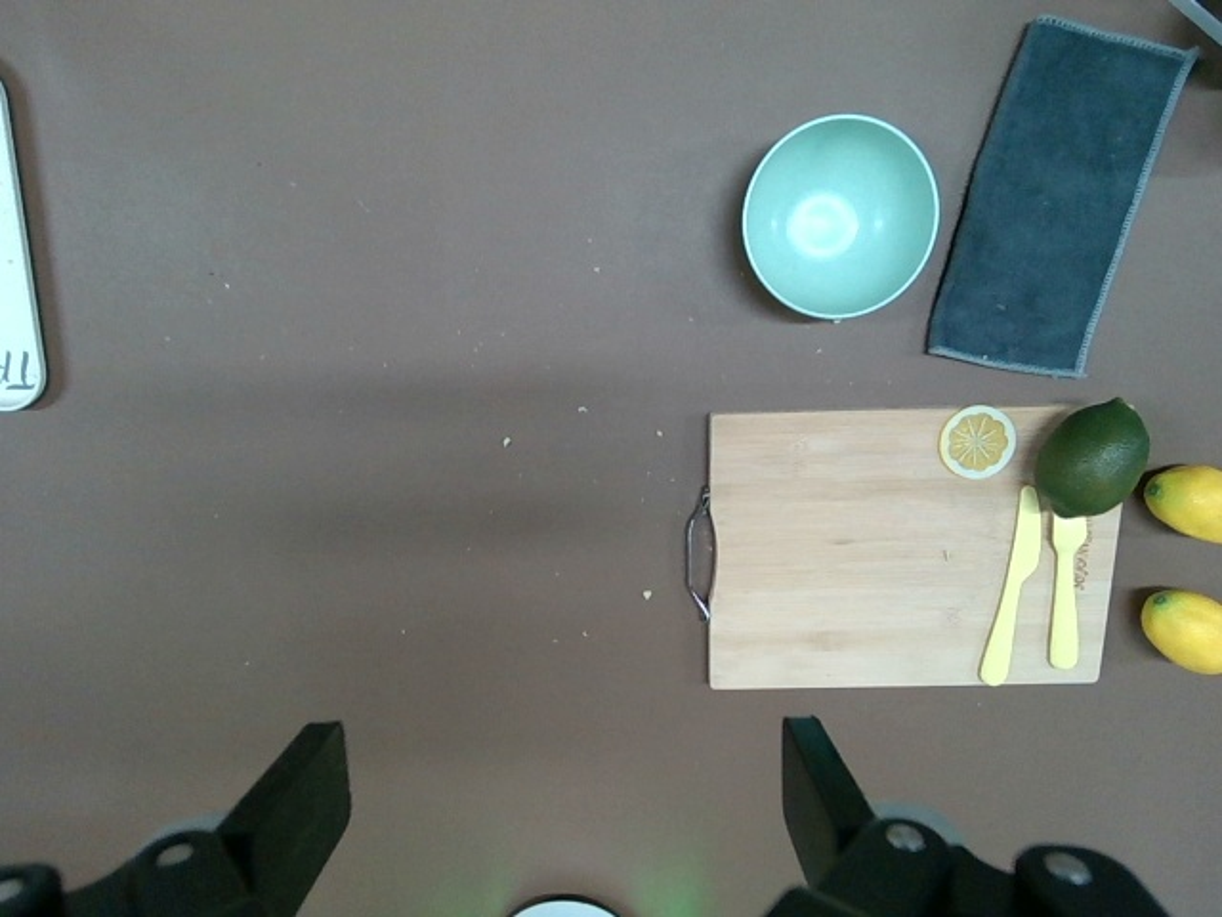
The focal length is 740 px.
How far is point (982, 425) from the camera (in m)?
0.567
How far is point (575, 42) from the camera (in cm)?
52.6
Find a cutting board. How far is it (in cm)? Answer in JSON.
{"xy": [863, 554], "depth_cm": 59.5}
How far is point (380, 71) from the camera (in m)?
0.533
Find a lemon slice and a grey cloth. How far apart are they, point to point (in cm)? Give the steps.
Lemon slice: at (978, 440), depth ≈ 56.9 cm
Grey cloth: at (1089, 94), depth ≈ 52.1 cm
Gap in the image plane ≈ 25.1 cm
Depth gap = 56.9 - 52.1 = 4.8 cm
Distance = sqrt(gap in the image plane^2 + depth gap^2) = sqrt(25.1^2 + 4.8^2) = 25.6 cm
